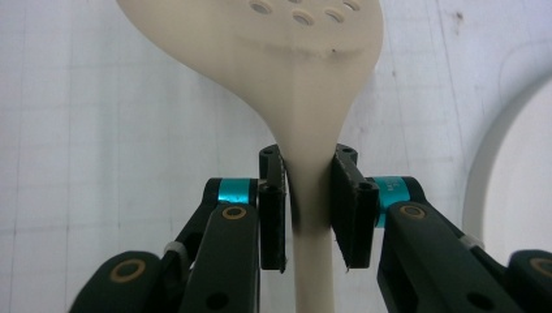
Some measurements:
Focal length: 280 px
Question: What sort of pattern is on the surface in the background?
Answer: Faint grid lines

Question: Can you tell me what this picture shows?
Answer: A robotic gripper is holding a slotted kitchen utensil above a pale, faintly lined surface, with part of a white rounded object at the right edge.

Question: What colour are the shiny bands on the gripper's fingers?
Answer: They are a bright turquoise blue.

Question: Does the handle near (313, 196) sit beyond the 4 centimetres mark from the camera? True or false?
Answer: True.

